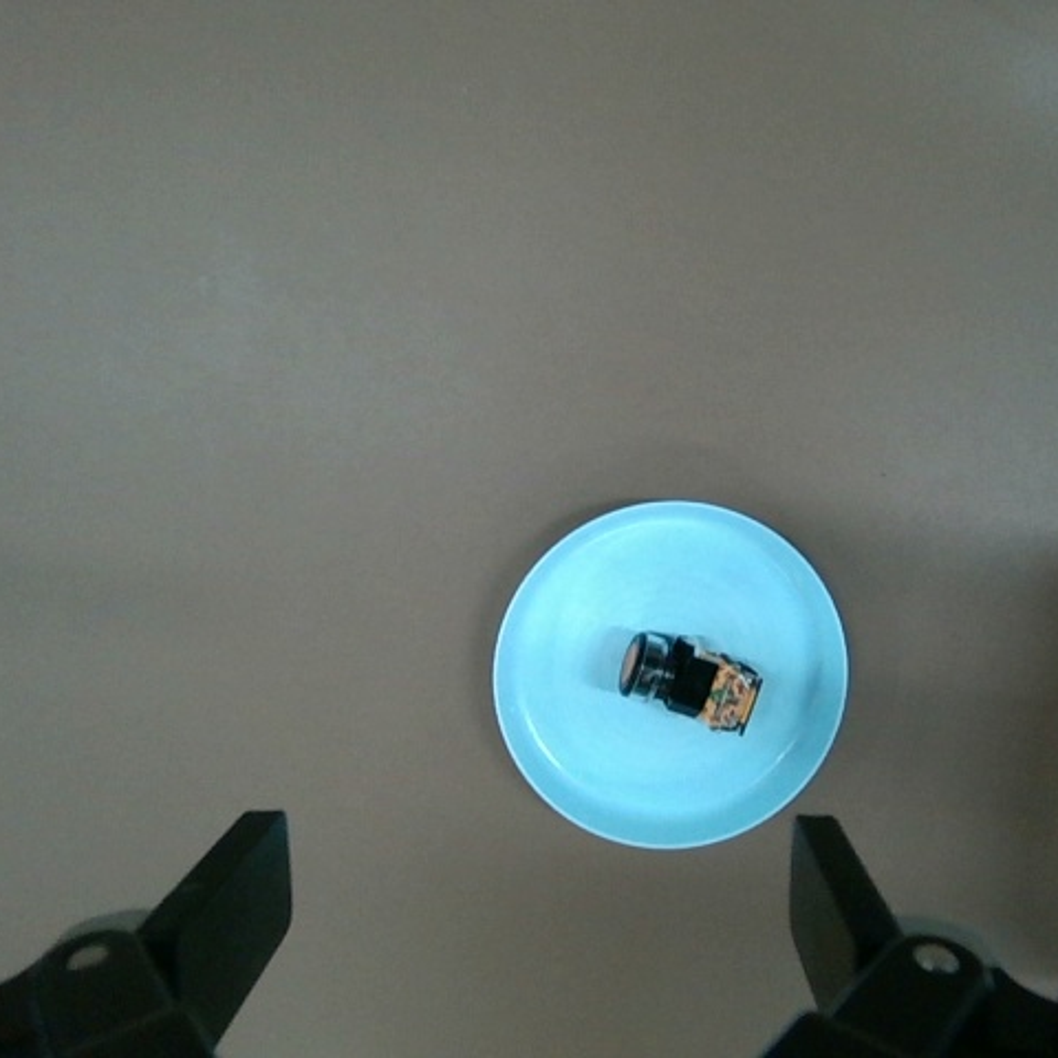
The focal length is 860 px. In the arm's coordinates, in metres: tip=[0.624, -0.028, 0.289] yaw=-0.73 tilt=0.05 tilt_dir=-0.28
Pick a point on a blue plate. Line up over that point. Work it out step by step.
Blue plate: pixel (638, 772)
Where the gripper would land: (549, 620)
Error right in the image: about 0.046 m
Error up in the image: about -0.086 m
Image right, in the arm's axes = (cos(yaw), sin(yaw)) = (cos(-0.73), sin(-0.73)) = (0.745, -0.667)
Image up, in the arm's axes = (-sin(yaw), cos(yaw)) = (0.667, 0.745)
Move = error right * image right + error up * image up = 0.046 * (0.745, -0.667) + (-0.086) * (0.667, 0.745) = (-0.023, -0.095) m
Target = tip + move = (0.624, -0.028) + (-0.023, -0.095) = (0.601, -0.123) m
Length of the move = sqrt((-0.023)^2 + (-0.095)^2) = 0.098 m
Lined up to begin with (within 0.02 m)? 0.098 >= 0.02, so no
